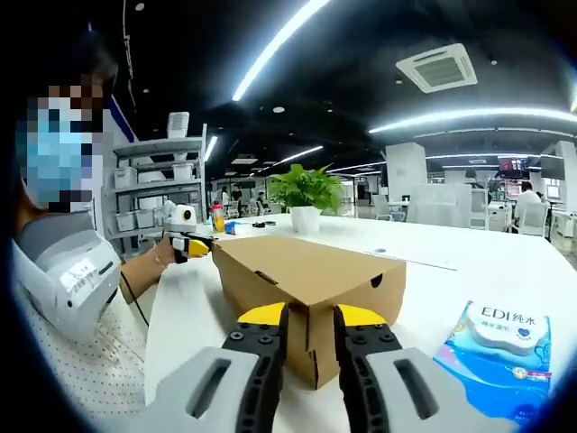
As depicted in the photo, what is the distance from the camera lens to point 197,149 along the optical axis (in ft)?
7.812

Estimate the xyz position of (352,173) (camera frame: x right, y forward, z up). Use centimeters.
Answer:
(140.4, 519.9, 133.3)

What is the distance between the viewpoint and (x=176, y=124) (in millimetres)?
1907

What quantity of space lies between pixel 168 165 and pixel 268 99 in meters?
2.063

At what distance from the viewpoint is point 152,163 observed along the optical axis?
8.527ft

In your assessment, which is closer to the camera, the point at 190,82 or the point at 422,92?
the point at 190,82

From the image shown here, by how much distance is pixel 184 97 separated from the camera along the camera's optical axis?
209.5cm

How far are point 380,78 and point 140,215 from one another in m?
3.730

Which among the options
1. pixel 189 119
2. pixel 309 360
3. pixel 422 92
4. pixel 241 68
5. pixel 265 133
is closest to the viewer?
pixel 309 360

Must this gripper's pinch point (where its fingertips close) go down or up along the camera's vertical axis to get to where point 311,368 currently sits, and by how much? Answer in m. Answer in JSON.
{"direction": "down", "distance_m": 0.062}

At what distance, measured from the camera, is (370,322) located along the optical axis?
82mm

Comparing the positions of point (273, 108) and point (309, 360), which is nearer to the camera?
point (309, 360)

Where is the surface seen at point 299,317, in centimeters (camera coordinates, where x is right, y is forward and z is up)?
(-0.3, 11.1, -6.2)

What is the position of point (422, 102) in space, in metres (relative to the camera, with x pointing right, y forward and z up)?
(2.020, 2.299, 2.010)

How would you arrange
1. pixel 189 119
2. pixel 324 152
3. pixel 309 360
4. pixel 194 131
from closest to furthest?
1. pixel 309 360
2. pixel 189 119
3. pixel 194 131
4. pixel 324 152

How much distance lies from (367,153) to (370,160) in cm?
20.1

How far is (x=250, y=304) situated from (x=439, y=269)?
1.343 ft

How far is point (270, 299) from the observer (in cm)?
13.9

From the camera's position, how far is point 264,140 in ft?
14.299

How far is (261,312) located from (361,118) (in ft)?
13.463

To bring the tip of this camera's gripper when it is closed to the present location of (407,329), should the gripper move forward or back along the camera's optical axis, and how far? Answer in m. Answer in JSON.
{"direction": "forward", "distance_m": 0.065}

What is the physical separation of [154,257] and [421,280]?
591 mm

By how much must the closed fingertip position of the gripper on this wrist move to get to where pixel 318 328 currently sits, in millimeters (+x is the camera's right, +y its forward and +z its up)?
(-1, -17, -16)

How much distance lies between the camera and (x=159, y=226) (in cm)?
188.1

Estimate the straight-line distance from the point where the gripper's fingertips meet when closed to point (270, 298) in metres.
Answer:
0.040

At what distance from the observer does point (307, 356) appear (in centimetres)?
11.5

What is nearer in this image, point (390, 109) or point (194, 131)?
point (390, 109)
